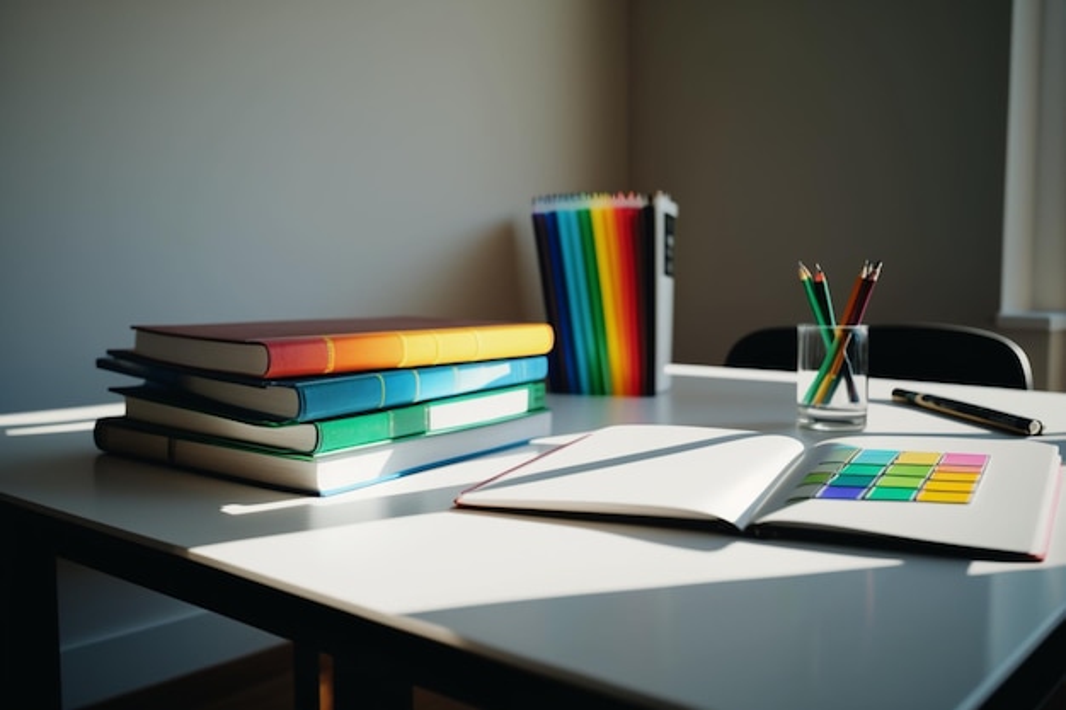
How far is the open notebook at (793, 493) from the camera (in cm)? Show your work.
Opposite edges: (476, 485), (1052, 535)
True size ≈ 36.7 cm
Apparent size = √((1052 − 476)² + (535 − 485)²) = 578 px
Focal length ≈ 940 px
Distance from the camera = focal length × true size / apparent size = 940 × 36.7 / 578 = 59.7 cm
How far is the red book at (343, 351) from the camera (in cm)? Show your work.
Opposite edges: (134, 351), (555, 338)
True size ≈ 31.7 cm
Apparent size = √((555 − 134)² + (351 − 338)²) = 421 px
Distance from the camera = focal length × true size / apparent size = 940 × 31.7 / 421 = 70.8 cm
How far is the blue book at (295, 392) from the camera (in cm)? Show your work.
Opposite edges: (96, 366), (547, 375)
True size ≈ 32.6 cm
Apparent size = √((547 − 96)² + (375 − 366)²) = 451 px
Distance from the camera = focal length × true size / apparent size = 940 × 32.6 / 451 = 67.9 cm
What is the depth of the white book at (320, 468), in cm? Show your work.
Opposite edges: (93, 439), (548, 431)
True size ≈ 33.3 cm
Apparent size = √((548 − 93)² + (439 − 431)²) = 455 px
Distance from the camera = focal length × true size / apparent size = 940 × 33.3 / 455 = 68.8 cm
